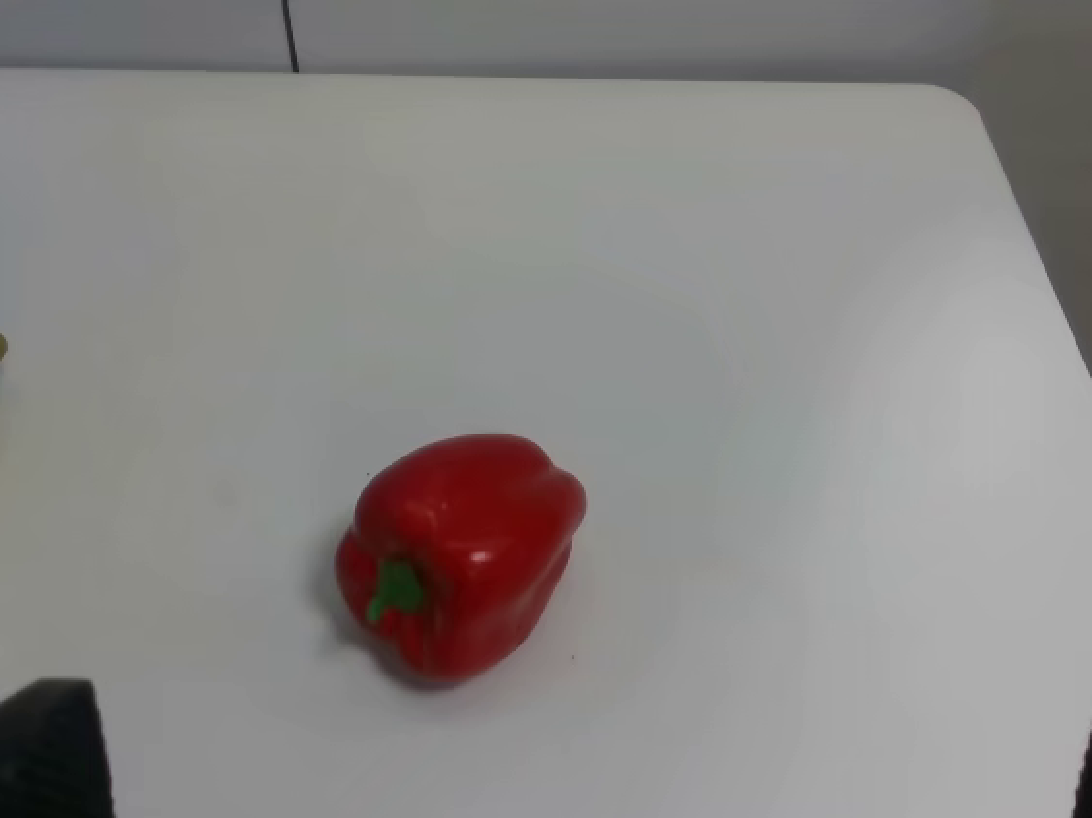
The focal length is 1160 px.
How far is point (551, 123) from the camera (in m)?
0.658
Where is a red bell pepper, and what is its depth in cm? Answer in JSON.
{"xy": [460, 555], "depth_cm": 37.1}
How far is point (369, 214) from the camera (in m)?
0.603
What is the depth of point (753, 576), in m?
0.453
